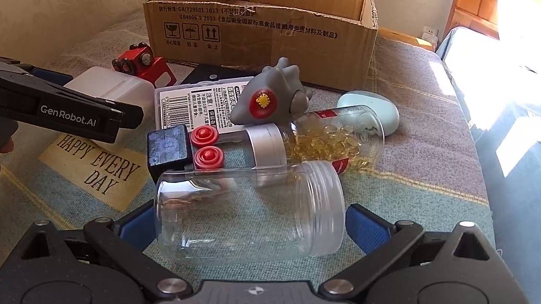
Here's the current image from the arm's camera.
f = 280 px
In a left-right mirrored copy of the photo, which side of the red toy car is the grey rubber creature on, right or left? left
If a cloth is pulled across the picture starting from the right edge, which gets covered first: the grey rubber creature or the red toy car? the grey rubber creature
